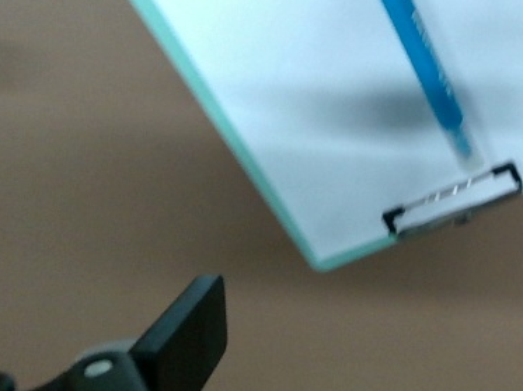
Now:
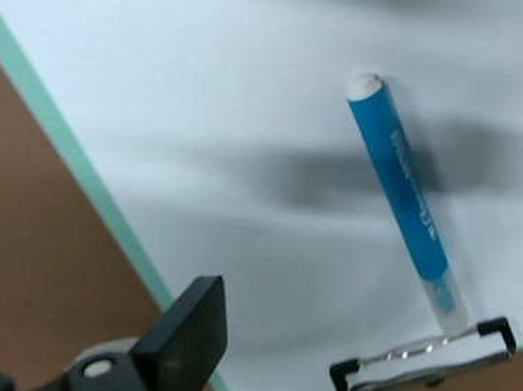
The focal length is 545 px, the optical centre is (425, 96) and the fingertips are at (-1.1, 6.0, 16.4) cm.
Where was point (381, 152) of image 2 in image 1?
[405, 27]
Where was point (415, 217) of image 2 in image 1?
[435, 80]
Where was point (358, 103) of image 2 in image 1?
out of view
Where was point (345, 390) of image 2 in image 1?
[395, 232]
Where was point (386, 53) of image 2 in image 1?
out of view
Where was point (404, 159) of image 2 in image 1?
[423, 32]
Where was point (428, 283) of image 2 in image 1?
[449, 134]
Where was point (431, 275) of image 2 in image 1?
[450, 125]
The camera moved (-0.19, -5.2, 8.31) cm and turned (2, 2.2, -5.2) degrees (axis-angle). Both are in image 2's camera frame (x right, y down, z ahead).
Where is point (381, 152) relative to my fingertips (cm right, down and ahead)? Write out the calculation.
Same point in image 1: (405, 27)
Lens distortion: small
Corrected for the turn = (405, 27) rotated by (-2, -2.2, 5.2) degrees = (390, 44)
Shift in y = 44 - 152 = -108 px
Pixels from centre = 44 - 96 = -52 px
Depth = (focal length · move down - pixels from centre · move ahead) / shift = (545 · (-5.2) - (-52) · 8.31) / (-108) = (-2834 - (-432.12)) / (-108) = -2401.88 / (-108) = 22.2 cm
Right of the camera = (x - centre x) · depth / focal length = (381 - 425) · 22.2 / 545 = -1.8 cm
Down from the camera = (y - centre y) · depth / focal length = (152 - 96) · 22.2 / 545 = 2.3 cm
Offset = (right, down, depth) - fingertips = (-1.8, 2.3, 22.2) - (-1.1, 6.0, 16.4) = (-0.7, -3.7, 5.8) cm
If I closed now, would that point be between the fingertips? no
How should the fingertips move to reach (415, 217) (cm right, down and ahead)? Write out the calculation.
Same point in image 1: (435, 80)
Lens distortion: small
Corrected for the turn = (435, 80) rotated by (-2, -2.2, 5.2) degrees = (415, 99)
Shift in y = 99 - 217 = -118 px
Pixels from centre = 99 - 96 = 3 px
Depth = (focal length · move down - pixels from centre · move ahead) / shift = (545 · (-5.2) - 3 · 8.31) / (-118) = (-2834 - 24.93) / (-118) = -2858.93 / (-118) = 24.2 cm
Right of the camera = (x - centre x) · depth / focal length = (415 - 425) · 24.2 / 545 = -0.4 cm
Down from the camera = (y - centre y) · depth / focal length = (217 - 96) · 24.2 / 545 = 5.4 cm
Offset = (right, down, depth) - fingertips = (-0.4, 5.4, 24.2) - (-1.1, 6.0, 16.4) = (0.7, -0.6, 7.8) cm
If I closed now, would that point be between the fingertips? no
